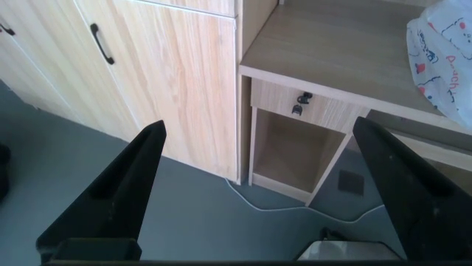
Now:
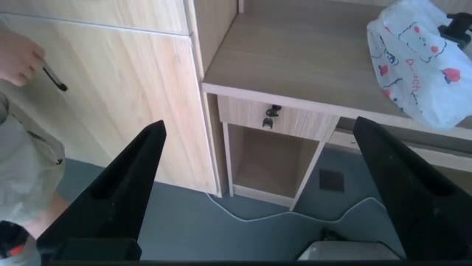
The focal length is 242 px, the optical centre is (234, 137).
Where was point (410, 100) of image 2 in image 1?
[446, 98]
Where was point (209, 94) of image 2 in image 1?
[244, 76]
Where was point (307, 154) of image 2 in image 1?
[330, 148]
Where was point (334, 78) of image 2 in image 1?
[368, 72]
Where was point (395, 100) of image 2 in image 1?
[430, 97]
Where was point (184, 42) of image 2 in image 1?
[229, 24]
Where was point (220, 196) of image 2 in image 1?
[239, 183]
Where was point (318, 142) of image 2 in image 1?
[344, 135]
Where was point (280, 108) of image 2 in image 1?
[311, 96]
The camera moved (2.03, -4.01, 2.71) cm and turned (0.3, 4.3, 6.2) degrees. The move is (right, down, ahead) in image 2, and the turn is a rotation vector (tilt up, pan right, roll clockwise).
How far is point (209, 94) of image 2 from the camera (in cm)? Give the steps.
Match in image 1: (244, 76)
Lens distortion: small
With the camera's turn undone = (244, 76) rotated by (-0.3, -4.3, -6.2) degrees = (219, 78)
Parallax in y = 78 − 94 = -16 px
Pixels from centre = 78 − 137 = -59 px
Depth = (focal length × move down − pixels from centre × move ahead) / parallax = (242 × (-4.01) − (-59) × 2.71) / (-16) = (-970.42 − (-159.89)) / (-16) = -810.53 / (-16) = 50.7 cm
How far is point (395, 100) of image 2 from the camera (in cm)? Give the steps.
Match in image 1: (430, 97)
Lens distortion: small
With the camera's turn undone = (430, 97) rotated by (-0.3, -4.3, -6.2) degrees = (396, 82)
Parallax in y = 82 − 100 = -18 px
Pixels from centre = 82 − 137 = -55 px
Depth = (focal length × move down − pixels from centre × move ahead) / parallax = (242 × (-4.01) − (-55) × 2.71) / (-18) = (-970.42 − (-149.05)) / (-18) = -821.37 / (-18) = 45.6 cm
